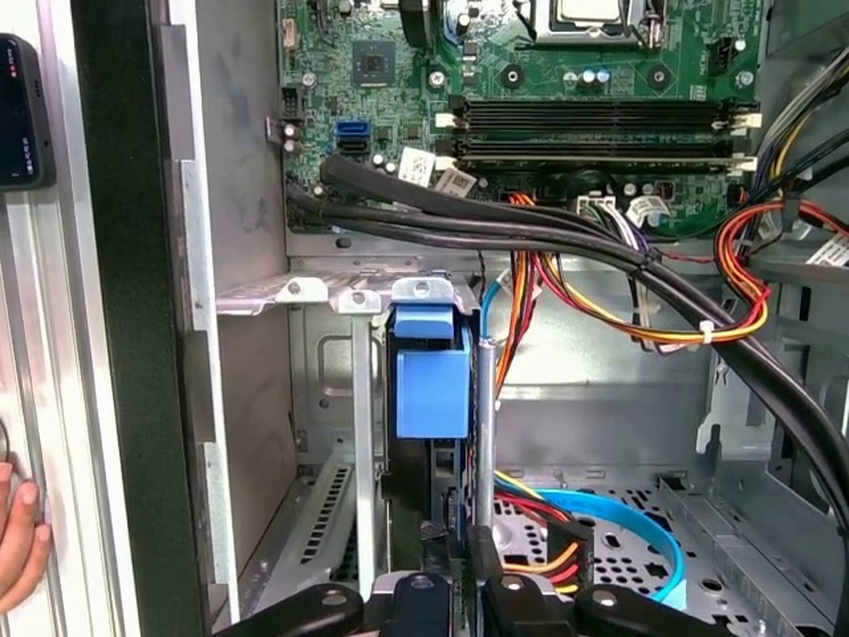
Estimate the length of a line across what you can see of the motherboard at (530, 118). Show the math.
Real size ≈ 23.6 cm
Edges: (281, 118), (759, 118)
Size in the image = 759 - 281 = 478 px
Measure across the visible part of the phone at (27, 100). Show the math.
Real size ≈ 7.6 cm
Edges: (27, 44), (27, 189)
Size in the image = 189 - 44 = 145 px
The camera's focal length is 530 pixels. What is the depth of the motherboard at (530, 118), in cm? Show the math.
Distance = focal length × real size / size in the image = 530 × 23.6 / 478 = 26.2 cm
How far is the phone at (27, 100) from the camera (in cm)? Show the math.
Distance = focal length × real size / size in the image = 530 × 7.6 / 145 = 27.8 cm
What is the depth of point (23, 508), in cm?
32.6
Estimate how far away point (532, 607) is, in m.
0.10
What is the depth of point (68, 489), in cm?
33.4
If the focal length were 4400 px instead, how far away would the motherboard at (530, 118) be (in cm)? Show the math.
Distance = focal length × real size / size in the image = 4400 × 23.6 / 478 = 217.2 cm
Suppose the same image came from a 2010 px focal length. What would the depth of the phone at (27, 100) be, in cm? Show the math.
Distance = focal length × real size / size in the image = 2010 × 7.6 / 145 = 105.4 cm
